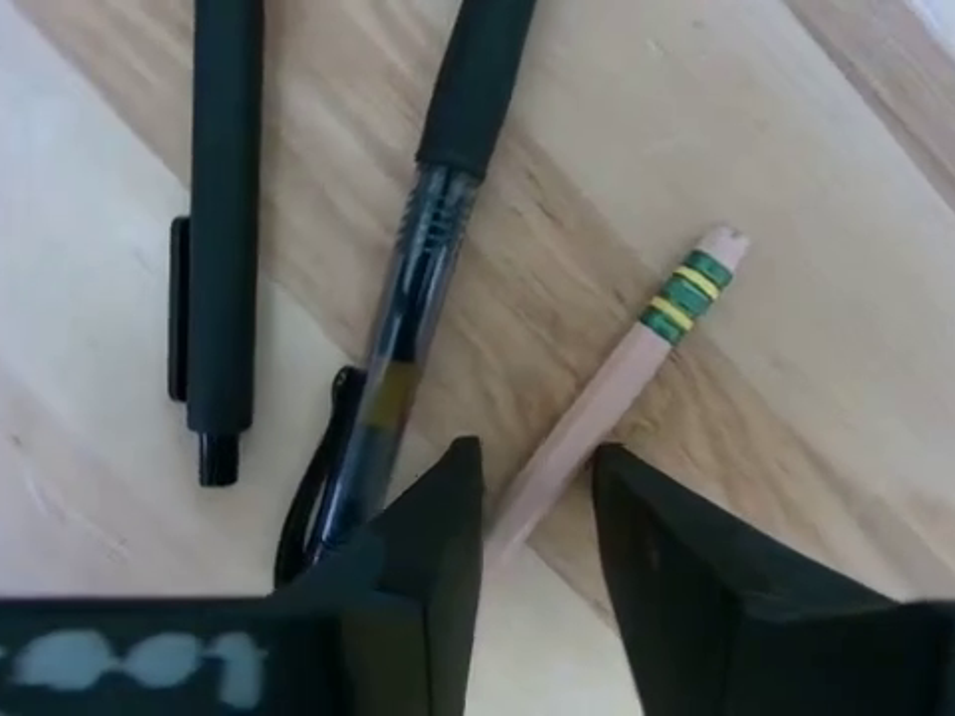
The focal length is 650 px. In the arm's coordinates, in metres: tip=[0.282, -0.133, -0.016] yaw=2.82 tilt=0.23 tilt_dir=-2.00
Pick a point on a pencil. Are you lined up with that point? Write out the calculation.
Pencil: pixel (619, 388)
Going straight down, the gripper lands at: (545, 476)
Error right in the image ≈ 0.010 m
Error up in the image ≈ 0.017 m
Image right, in the arm's axes = (cos(yaw), sin(yaw)) = (cos(2.82), sin(2.82)) = (-0.949, 0.316)
Image up, in the arm's axes = (-sin(yaw), cos(yaw)) = (-0.316, -0.949)
Move = error right * image right + error up * image up = 0.010 * (-0.949, 0.316) + 0.017 * (-0.316, -0.949) = (-0.015, -0.013) m
Goal = tip + move = (0.282, -0.133) + (-0.015, -0.013) = (0.267, -0.146) m
Length of the move = sqrt((-0.015)^2 + (-0.013)^2) = 0.01985 m
Lined up (within 0.02 m)? 0.01985 < 0.02, so yes
